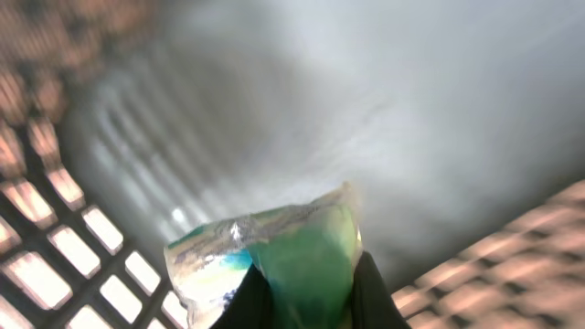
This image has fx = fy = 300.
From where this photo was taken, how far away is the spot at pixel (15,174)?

139 mm.

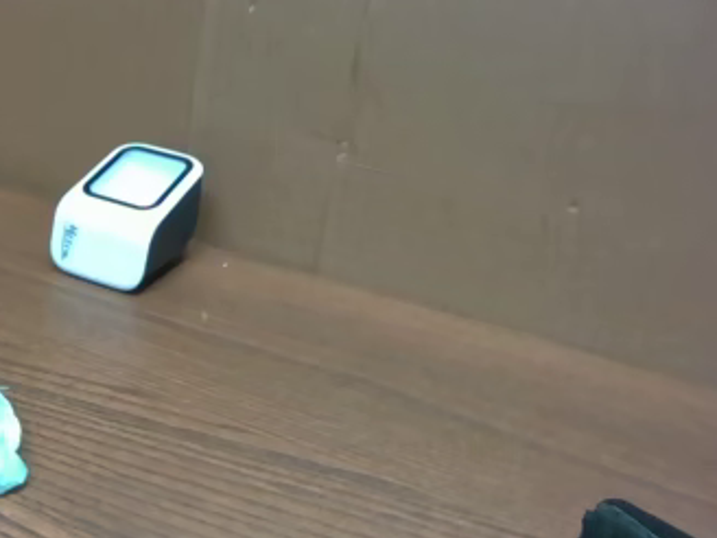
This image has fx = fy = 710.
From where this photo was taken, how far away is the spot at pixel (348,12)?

589 mm.

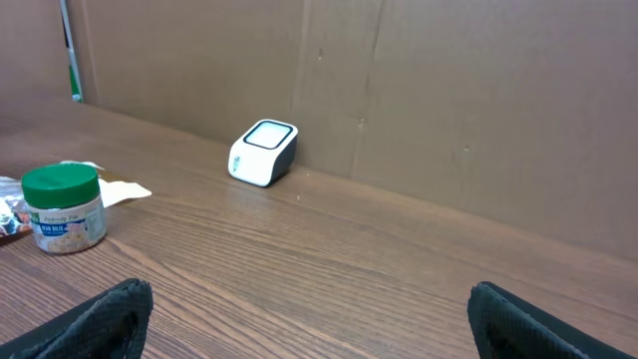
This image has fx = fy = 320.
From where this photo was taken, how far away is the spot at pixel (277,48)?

642 mm.

